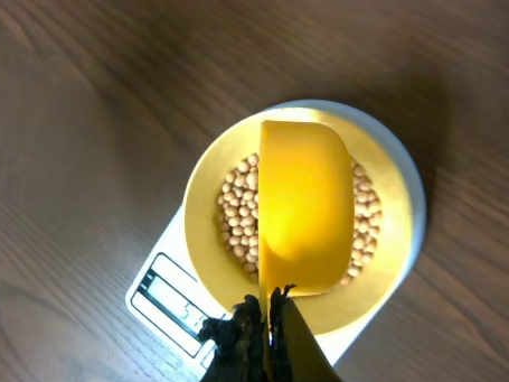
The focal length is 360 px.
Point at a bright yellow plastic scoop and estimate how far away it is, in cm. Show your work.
Location: (304, 171)
Opposite edges: (305, 122), (305, 295)
Size in the image = 295 − 122 = 173 px
Physical size ≈ 5.8 cm
Depth = focal length × physical size ÷ size in the image = 360 × 5.8 ÷ 173 = 12.1 cm
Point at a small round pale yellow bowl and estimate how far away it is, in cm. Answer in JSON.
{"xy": [331, 309], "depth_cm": 20.1}
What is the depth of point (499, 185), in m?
0.239
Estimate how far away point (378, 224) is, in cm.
21.2
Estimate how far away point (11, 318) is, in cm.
33.2
